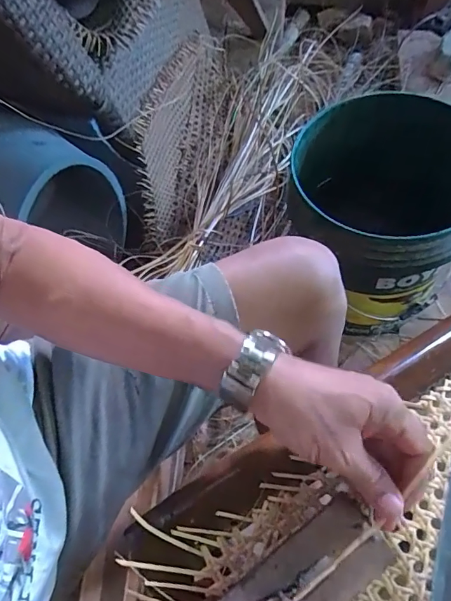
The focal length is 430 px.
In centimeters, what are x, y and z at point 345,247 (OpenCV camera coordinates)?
(16.6, -7.2, 59.5)

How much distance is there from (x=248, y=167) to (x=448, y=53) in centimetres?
60.9

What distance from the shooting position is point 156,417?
0.441 meters

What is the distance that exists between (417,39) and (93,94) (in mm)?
938

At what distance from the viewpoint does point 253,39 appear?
3.934 ft

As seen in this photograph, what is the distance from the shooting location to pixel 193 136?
89.7cm

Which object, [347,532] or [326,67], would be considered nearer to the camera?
[347,532]

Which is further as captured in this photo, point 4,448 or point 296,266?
point 296,266

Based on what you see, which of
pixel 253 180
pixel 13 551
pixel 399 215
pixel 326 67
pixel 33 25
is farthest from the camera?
pixel 326 67

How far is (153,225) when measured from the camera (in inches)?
30.65

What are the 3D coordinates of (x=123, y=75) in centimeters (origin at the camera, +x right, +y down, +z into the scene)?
(-16.1, -35.5, 71.4)

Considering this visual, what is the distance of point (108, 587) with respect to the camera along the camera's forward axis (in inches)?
20.66

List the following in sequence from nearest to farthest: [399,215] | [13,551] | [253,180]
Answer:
[13,551]
[399,215]
[253,180]

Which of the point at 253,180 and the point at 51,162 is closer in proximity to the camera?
the point at 51,162

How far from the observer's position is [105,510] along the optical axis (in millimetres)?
417

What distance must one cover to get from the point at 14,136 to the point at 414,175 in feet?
1.957

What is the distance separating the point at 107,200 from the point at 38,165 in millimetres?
124

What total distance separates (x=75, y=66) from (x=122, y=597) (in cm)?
68.0

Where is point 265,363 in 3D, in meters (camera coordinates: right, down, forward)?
(0.027, 0.041, 0.281)

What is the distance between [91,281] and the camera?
1.085 feet

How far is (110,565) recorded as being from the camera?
1.753 ft

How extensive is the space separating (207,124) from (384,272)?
0.530 m

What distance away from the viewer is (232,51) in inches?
48.21
